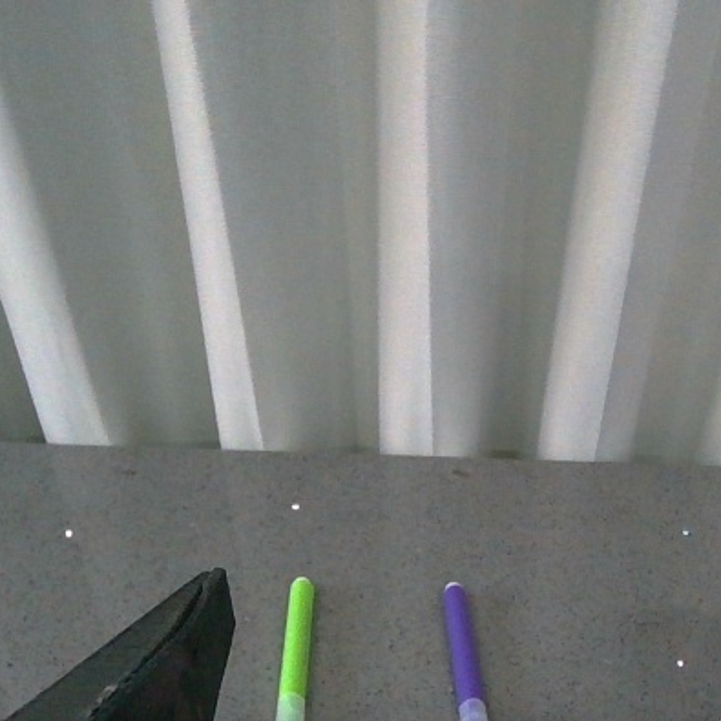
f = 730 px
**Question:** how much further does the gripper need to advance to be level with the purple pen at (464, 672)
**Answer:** 23.3 cm

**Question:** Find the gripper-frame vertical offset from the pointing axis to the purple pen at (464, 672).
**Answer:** down: 26.3 cm

